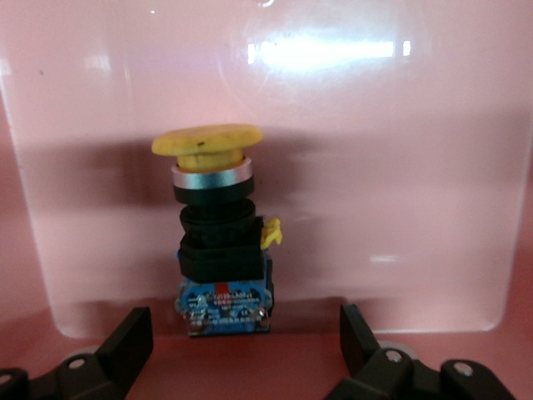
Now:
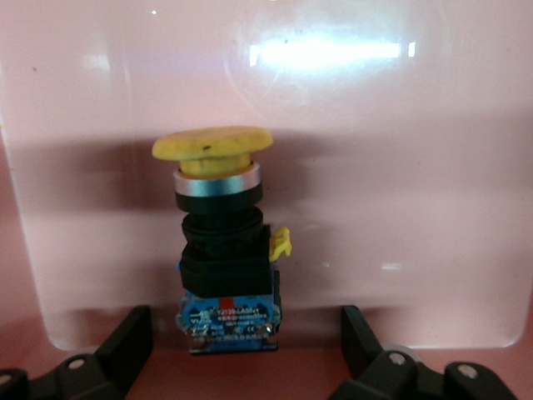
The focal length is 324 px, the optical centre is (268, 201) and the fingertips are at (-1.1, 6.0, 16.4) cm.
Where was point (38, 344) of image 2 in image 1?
[46, 332]
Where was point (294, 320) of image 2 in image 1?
[287, 306]
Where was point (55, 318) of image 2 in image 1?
[62, 308]
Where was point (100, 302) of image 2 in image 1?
[104, 292]
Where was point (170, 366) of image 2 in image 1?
[170, 351]
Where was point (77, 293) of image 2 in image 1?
[83, 284]
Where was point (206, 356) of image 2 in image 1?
[203, 338]
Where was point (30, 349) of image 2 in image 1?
[38, 337]
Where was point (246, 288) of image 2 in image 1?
[239, 273]
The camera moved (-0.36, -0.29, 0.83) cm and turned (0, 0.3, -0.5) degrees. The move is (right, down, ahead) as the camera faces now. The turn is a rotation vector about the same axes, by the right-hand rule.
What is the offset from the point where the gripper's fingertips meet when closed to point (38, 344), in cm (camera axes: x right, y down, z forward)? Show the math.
Match in image 1: (46, 332)
Lens distortion: small
Without the rotation = (46, 332) rotated by (0, -0.3, 0.5) degrees = (42, 331)
Disparity in y = 331 - 344 = -13 px
Pixels from centre = 331 - 201 = 130 px
Depth = (focal length * move down - pixels from centre * move ahead) / disparity = (324 * (-0.29) - 130 * 0.83) / (-13) = (-93.96 - 107.9) / (-13) = -201.86 / (-13) = 15.5 cm
Right of the camera ≈ -11.2 cm
Down from the camera ≈ 7.0 cm
Offset = (right, down, depth) - fingertips = (-11.2, 7.0, 15.5) - (-1.1, 6.0, 16.4) = (-10.1, 1.0, -0.9) cm
Would closing now pinch that exact spot? no
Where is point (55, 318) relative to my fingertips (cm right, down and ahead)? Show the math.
Match in image 1: (62, 308)
Lens distortion: small, but there's too little parallax to triangulate reliably
Estimated depth ≈ 14.8 cm
Right of the camera ≈ -9.9 cm
Down from the camera ≈ 5.4 cm
Offset = (right, down, depth) - fingertips = (-9.9, 5.4, 14.8) - (-1.1, 6.0, 16.4) = (-8.8, -0.6, -1.6) cm
Would closing now pinch that exact spot? no
